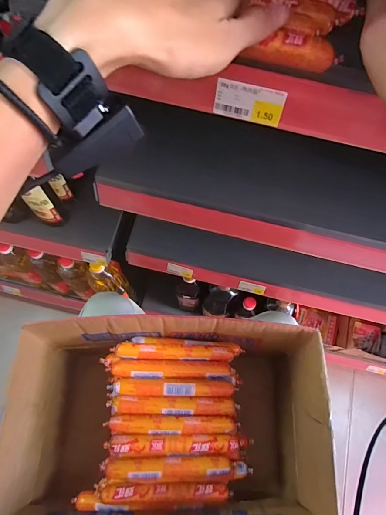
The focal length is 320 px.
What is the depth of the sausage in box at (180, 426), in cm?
38.9
